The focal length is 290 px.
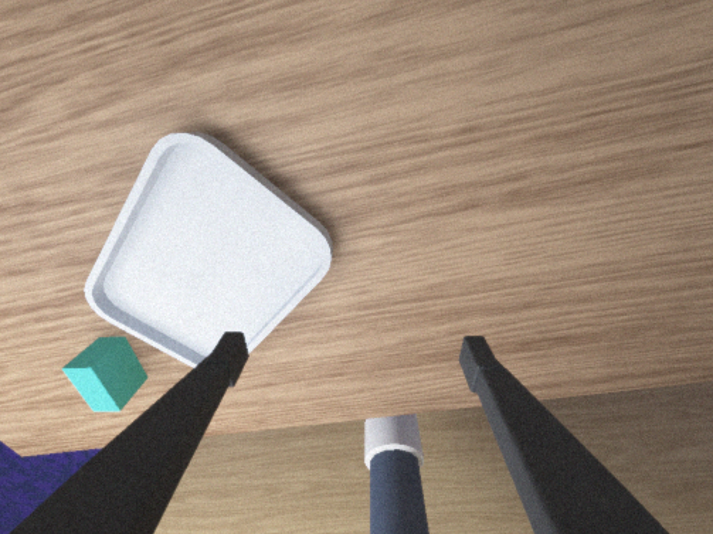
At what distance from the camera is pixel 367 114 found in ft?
0.777

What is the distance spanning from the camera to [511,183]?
25.8 cm

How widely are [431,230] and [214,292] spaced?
243mm

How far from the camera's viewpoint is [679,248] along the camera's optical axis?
281mm

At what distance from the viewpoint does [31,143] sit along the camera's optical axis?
0.843 feet

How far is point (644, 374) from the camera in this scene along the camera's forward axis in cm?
36.0

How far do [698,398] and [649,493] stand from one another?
9.77 inches

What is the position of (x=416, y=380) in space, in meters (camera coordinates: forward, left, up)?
(0.379, -0.079, -0.150)

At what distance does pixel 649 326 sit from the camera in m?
0.325

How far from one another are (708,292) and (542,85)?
293mm

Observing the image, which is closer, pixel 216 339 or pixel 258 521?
pixel 216 339

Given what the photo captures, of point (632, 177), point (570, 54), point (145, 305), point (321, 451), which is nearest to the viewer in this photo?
point (570, 54)

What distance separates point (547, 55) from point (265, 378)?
44.1 cm

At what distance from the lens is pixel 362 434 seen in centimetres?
64.7

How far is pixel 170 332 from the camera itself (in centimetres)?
35.1

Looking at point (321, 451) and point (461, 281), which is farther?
point (321, 451)

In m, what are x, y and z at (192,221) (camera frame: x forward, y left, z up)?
(0.283, 0.161, 0.044)
